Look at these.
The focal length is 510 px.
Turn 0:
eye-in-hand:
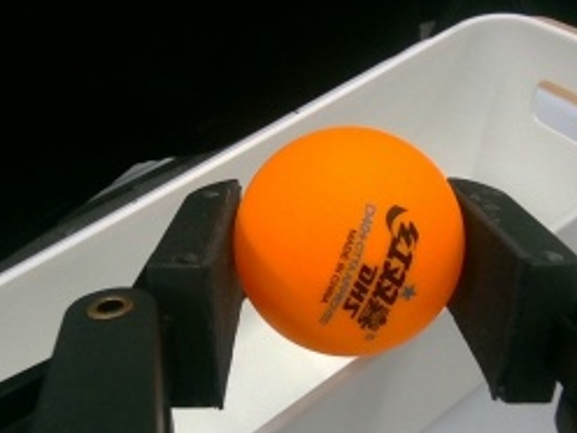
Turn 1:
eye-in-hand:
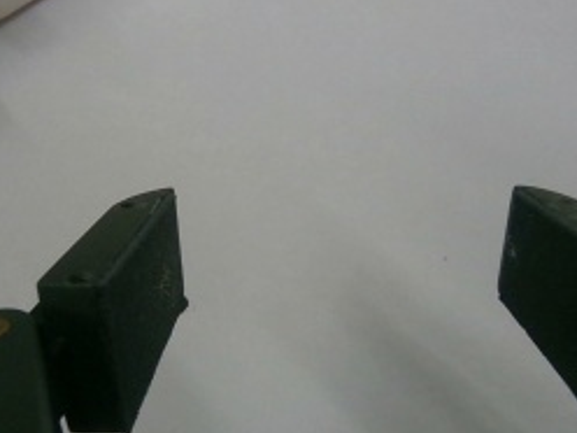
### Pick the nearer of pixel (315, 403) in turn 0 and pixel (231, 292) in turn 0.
Pretty sure it's pixel (231, 292) in turn 0.

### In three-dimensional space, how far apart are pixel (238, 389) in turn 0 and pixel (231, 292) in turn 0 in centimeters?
roughly 15.1 cm

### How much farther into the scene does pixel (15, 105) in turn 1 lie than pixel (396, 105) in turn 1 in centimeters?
Pixel (15, 105) in turn 1 is farther by 7.1 cm.

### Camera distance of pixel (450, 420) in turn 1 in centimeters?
That's 13.0 cm.

